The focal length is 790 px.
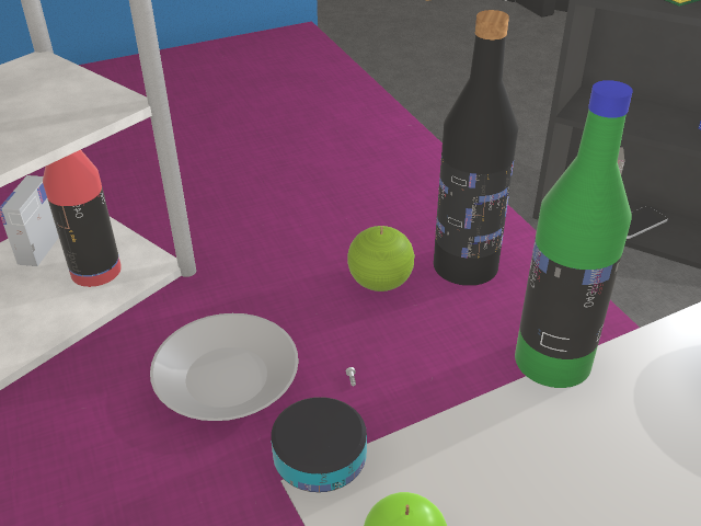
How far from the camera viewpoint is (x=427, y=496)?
2.240 feet

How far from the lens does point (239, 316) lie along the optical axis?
0.834 meters

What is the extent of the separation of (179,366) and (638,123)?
1.523 metres

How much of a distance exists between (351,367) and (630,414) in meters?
0.270

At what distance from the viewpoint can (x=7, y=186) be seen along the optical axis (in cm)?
107.5

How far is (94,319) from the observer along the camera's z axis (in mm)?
848

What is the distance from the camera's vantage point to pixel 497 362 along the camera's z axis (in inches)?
31.92

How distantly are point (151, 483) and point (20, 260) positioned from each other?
0.366 m

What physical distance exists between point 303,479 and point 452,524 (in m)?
0.130

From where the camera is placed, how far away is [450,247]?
881 mm

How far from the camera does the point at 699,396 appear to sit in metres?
0.771

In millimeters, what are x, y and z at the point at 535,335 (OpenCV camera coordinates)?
(176, 69, 756)

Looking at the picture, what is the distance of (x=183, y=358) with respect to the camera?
2.636 ft

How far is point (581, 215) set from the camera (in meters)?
0.661

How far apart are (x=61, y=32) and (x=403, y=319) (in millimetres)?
863

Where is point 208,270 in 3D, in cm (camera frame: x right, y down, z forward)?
(-16.9, 0.9, 93.0)

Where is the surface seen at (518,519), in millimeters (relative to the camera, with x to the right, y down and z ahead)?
(141, 216, 665)
